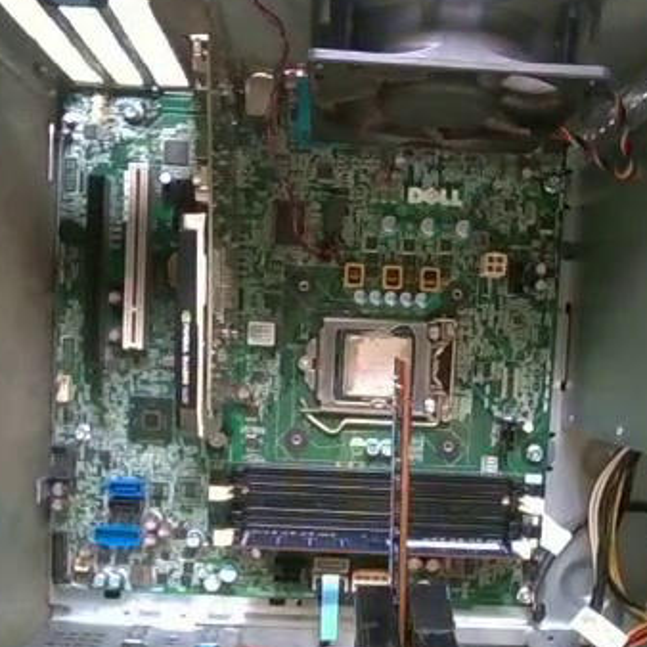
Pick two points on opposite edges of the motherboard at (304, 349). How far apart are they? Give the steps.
True size ~ 24.3 cm
Edges: (56, 336), (549, 362)
Apparent size = sqrt((549 - 56)**2 + (362 - 336)**2) = 494 px
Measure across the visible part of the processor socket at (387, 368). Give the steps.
True size ~ 7.3 cm
Edges: (303, 365), (452, 371)
Apparent size = sqrt((452 - 303)**2 + (371 - 365)**2) = 149 px
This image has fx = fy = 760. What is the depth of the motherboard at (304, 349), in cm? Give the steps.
Depth = focal length * true size / apparent size = 760 * 24.3 / 494 = 37.4 cm
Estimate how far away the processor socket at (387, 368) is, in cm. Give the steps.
Depth = focal length * true size / apparent size = 760 * 7.3 / 149 = 37.2 cm
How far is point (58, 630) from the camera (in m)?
0.37
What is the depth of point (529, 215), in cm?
36.9
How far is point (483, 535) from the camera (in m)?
0.37
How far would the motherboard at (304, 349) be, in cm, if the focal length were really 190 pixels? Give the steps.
Depth = focal length * true size / apparent size = 190 * 24.3 / 494 = 9.3 cm
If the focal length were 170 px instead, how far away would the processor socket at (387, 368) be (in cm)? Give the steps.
Depth = focal length * true size / apparent size = 170 * 7.3 / 149 = 8.3 cm
